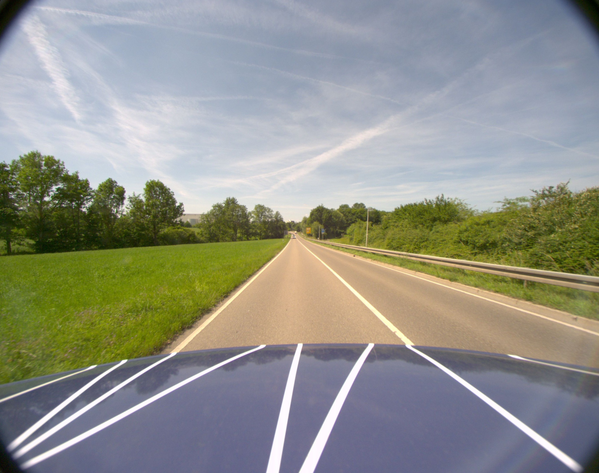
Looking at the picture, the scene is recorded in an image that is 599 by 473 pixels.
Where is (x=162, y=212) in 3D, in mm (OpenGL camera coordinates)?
(-33047, 6342, -50326)

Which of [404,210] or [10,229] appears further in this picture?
[10,229]

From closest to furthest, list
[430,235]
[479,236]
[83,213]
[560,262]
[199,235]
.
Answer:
[560,262], [479,236], [430,235], [83,213], [199,235]

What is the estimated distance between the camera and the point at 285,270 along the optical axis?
1036 cm

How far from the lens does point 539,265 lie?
837 cm

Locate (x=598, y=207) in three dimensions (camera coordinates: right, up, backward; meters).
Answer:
(10.07, 1.05, -7.10)

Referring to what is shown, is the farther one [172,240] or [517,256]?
[172,240]

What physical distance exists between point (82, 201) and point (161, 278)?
44.5 meters

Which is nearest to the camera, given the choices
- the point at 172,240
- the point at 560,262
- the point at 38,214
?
the point at 560,262

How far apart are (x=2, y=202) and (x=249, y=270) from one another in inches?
1982

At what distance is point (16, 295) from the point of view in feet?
20.6

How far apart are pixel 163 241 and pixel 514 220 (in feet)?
218

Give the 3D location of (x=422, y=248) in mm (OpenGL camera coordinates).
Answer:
(9432, -754, -16271)

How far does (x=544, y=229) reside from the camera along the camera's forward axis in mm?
9010

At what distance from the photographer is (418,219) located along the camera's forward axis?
1951cm

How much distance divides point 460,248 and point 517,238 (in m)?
3.00

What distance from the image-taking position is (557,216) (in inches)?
332

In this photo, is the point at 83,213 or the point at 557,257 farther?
the point at 83,213

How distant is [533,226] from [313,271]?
9907 mm

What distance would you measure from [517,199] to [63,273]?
28.3 m

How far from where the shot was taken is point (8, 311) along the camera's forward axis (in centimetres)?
482

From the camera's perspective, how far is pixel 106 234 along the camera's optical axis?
42851mm

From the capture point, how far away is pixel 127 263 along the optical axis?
1563 cm
